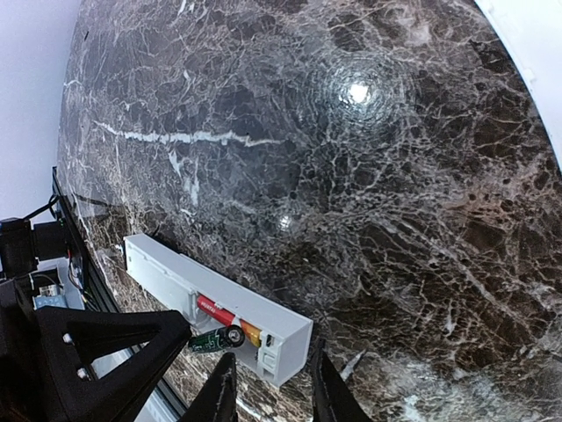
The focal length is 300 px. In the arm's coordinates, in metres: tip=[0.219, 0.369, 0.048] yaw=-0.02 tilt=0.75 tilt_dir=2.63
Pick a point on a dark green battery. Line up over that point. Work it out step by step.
Dark green battery: pixel (226, 338)
Where the gripper would land: (330, 324)
Offset right in the image ≈ -0.034 m
Offset up in the image ≈ -0.006 m
Image right, in the arm's axes = (cos(yaw), sin(yaw)) = (cos(-0.02), sin(-0.02)) = (1.000, -0.020)
Image up, in the arm's axes = (-sin(yaw), cos(yaw)) = (0.020, 1.000)
Move = offset right × image right + offset up × image up = -0.034 × (1.000, -0.020) + (-0.006) × (0.020, 1.000) = (-0.034, -0.005) m
Goal = tip + move = (0.219, 0.369) + (-0.034, -0.005) = (0.185, 0.364) m
Distance to move = √((-0.034)² + (-0.005)²) = 0.034 m
Already lined up (within 0.02 m)? 0.034 ≥ 0.02, so no
